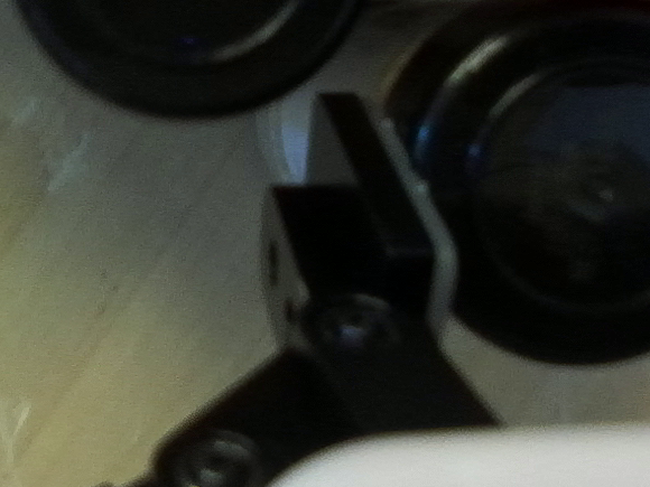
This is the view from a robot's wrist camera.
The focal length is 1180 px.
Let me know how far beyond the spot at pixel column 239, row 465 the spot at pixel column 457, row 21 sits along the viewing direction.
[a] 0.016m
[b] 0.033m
b
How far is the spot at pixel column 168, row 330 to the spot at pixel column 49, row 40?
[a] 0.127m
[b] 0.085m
a
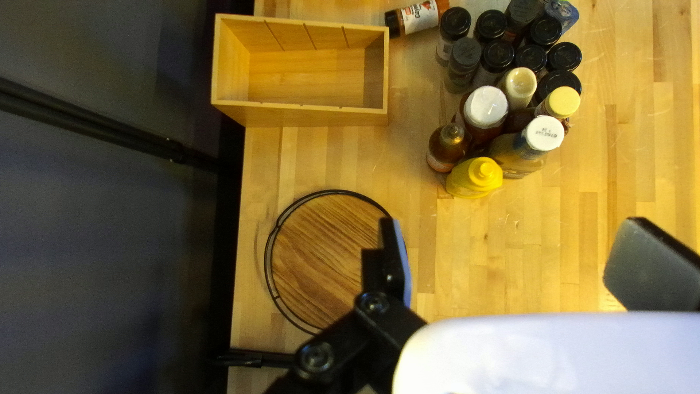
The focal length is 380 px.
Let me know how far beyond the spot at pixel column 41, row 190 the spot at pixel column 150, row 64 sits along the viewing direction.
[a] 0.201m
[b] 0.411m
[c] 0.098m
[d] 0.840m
a
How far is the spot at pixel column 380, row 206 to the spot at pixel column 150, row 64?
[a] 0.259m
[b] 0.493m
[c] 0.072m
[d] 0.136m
b
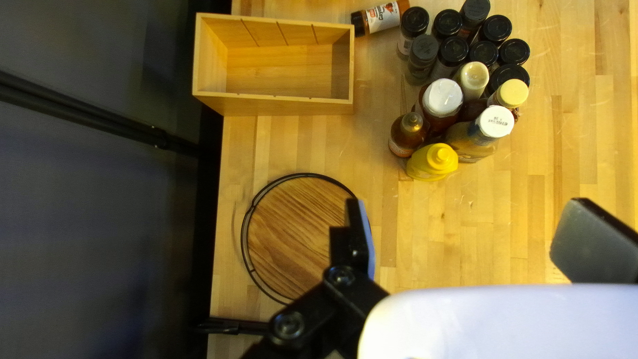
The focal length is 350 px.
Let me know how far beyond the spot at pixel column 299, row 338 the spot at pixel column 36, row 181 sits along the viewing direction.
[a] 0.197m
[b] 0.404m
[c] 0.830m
b
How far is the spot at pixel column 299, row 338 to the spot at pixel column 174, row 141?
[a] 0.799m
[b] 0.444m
a
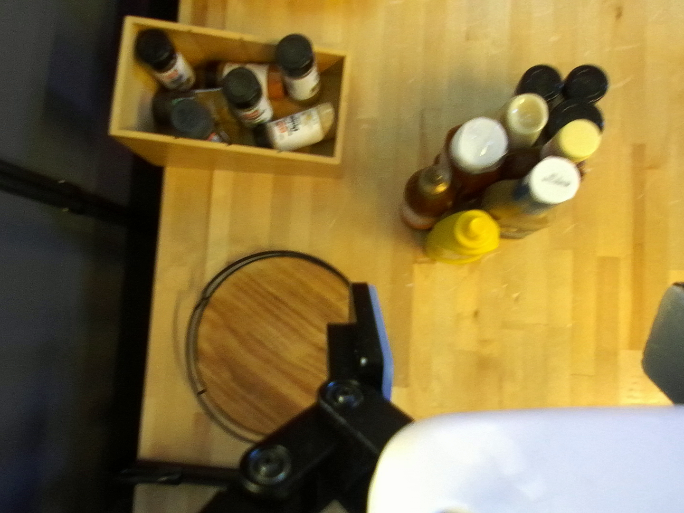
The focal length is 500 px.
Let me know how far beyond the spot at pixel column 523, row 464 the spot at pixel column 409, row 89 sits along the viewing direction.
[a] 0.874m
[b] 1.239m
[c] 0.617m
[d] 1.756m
c
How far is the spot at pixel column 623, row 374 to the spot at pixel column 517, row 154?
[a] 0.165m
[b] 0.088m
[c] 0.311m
c
